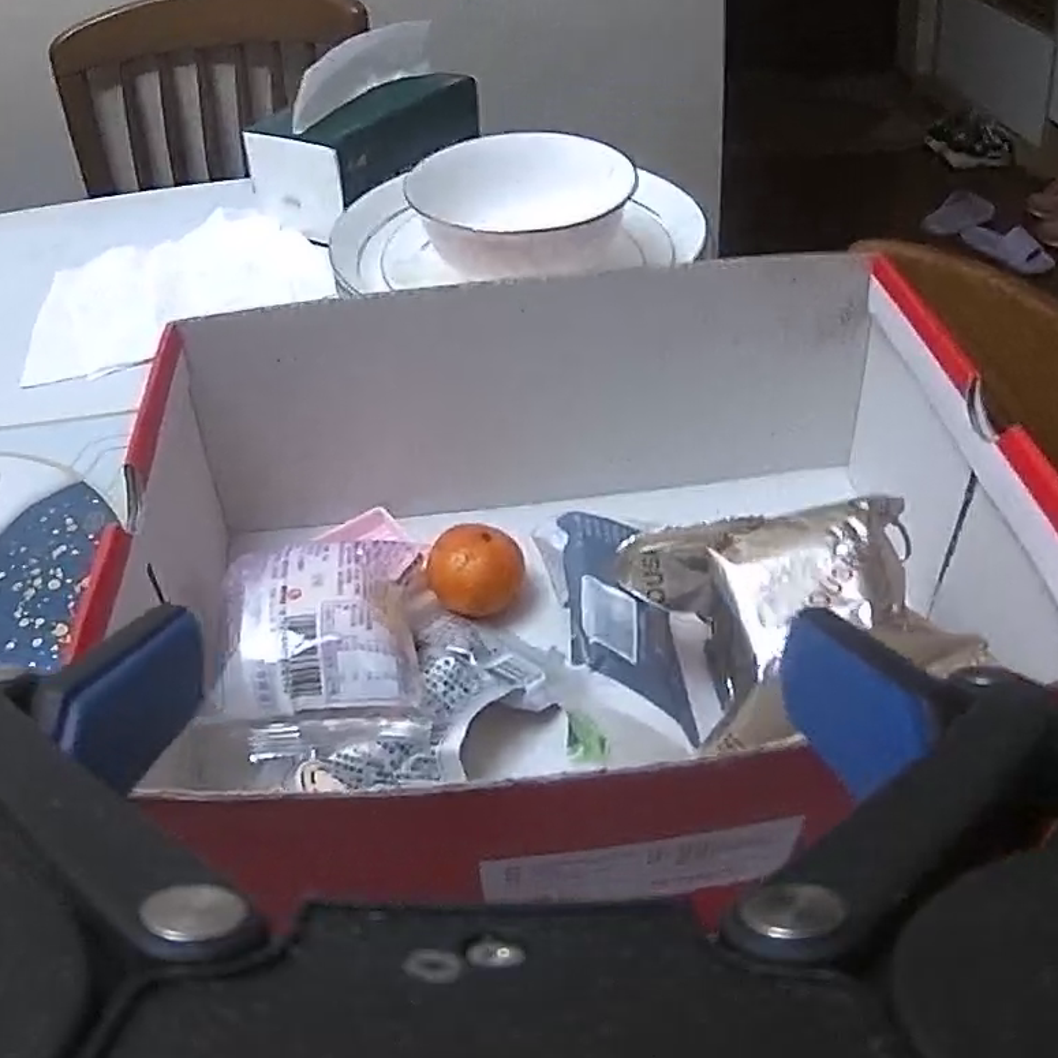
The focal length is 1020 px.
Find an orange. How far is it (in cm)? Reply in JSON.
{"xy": [478, 568], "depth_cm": 37.3}
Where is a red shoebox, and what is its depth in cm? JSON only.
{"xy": [766, 382], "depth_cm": 41.4}
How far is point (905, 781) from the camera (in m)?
0.072
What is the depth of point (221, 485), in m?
0.418
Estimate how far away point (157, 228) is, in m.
0.705
